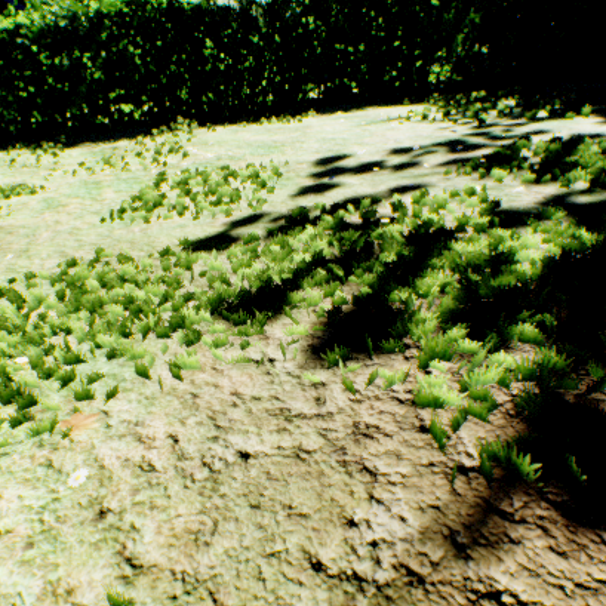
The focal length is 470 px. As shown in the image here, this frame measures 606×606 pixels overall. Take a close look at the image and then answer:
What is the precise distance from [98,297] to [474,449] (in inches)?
83.1

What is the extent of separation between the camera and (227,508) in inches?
52.2

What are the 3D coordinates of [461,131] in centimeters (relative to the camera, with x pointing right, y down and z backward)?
(182, -198, -586)

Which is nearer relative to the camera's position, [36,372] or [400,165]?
[36,372]

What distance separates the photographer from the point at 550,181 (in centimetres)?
368

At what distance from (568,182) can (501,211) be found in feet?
2.02

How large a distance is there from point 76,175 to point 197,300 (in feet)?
16.7

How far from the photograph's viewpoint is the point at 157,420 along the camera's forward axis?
1.71 metres

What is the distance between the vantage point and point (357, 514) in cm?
130

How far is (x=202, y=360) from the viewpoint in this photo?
2062 mm

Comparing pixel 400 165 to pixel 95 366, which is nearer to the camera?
pixel 95 366

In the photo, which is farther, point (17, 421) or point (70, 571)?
point (17, 421)

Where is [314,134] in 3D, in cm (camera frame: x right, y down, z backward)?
(13, -230, -673)

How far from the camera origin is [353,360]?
77.4 inches

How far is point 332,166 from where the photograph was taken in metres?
5.01

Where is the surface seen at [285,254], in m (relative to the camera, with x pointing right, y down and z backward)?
(-0.12, -0.30, -2.99)

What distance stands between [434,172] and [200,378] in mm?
3152

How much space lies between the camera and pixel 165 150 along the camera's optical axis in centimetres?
702

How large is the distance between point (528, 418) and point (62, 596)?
1.44 m

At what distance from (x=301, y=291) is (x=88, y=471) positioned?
1452 millimetres

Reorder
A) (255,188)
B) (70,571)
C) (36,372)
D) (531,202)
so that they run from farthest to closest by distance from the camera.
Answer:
1. (255,188)
2. (531,202)
3. (36,372)
4. (70,571)

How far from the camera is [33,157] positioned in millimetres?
7862

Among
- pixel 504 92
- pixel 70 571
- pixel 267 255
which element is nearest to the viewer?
pixel 70 571
